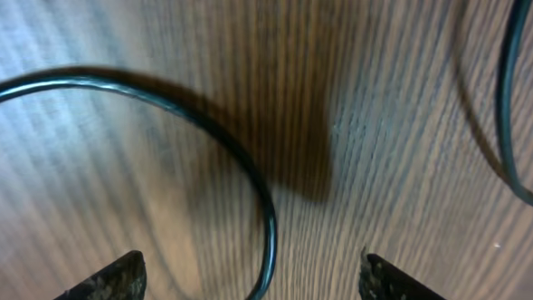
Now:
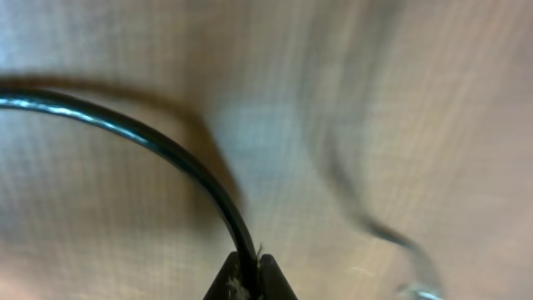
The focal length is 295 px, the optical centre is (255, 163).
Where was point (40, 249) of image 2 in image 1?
[185, 181]
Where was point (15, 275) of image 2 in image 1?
[165, 203]
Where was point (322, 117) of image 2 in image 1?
[458, 51]
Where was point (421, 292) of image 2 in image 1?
out of view
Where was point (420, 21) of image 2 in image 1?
out of view
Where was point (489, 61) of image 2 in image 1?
out of view
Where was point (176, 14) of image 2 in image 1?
out of view
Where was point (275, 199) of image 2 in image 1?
[397, 147]
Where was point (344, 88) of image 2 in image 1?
[487, 15]
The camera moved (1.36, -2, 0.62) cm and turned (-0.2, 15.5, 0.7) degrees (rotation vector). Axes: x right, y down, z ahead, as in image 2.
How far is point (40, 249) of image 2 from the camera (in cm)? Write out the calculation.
Same point in image 1: (185, 181)
Lens distortion: small
Without the rotation = (185, 181) rotated by (0.2, -15.5, -0.7) degrees = (93, 183)
Parallax in y = 183 − 249 = -66 px
Pixels from centre = 183 − 163 = 20 px
Depth = (focal length × move down − pixels from centre × move ahead) / parallax = (295 × (-2) − 20 × 0.62) / (-66) = (-590 − 12.4) / (-66) = -602.4 / (-66) = 9.1 cm
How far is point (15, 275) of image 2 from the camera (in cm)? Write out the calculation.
Same point in image 1: (165, 203)
Lens distortion: small
Without the rotation = (165, 203) rotated by (0.2, -15.5, -0.7) degrees = (68, 209)
Parallax in y = 209 − 275 = -66 px
Pixels from centre = 209 − 163 = 46 px
Depth = (focal length × move down − pixels from centre × move ahead) / parallax = (295 × (-2) − 46 × 0.62) / (-66) = (-590 − 28.52) / (-66) = -618.52 / (-66) = 9.4 cm
